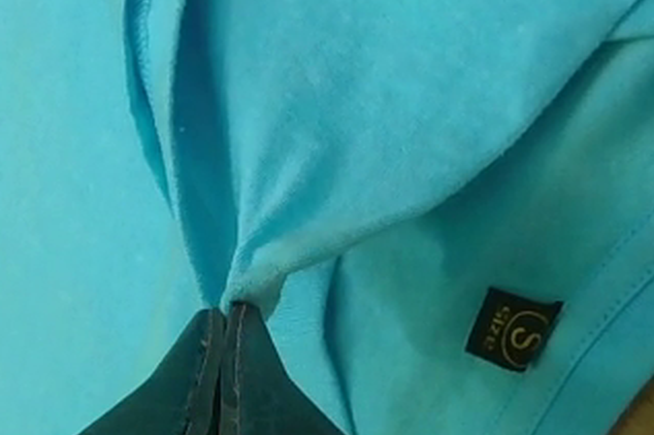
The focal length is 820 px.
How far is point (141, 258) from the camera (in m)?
0.263
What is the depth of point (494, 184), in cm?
18.3
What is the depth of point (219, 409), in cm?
9.7
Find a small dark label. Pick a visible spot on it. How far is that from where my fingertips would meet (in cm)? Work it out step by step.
Where the fingertips would meet: pixel (229, 326), depth ~ 14.9 cm
Small dark label: pixel (512, 326), depth ~ 17.9 cm
Forward = object depth - fingertip depth = 17.9 - 14.9 = 3.0 cm
Right of the fingertips ~ 6.1 cm
Down from the fingertips ~ 0.4 cm
Straight-line distance = sqrt(forward**2 + right**2 + down**2) = sqrt(3.0**2 + 6.1**2 + 0.4**2) = 6.8 cm
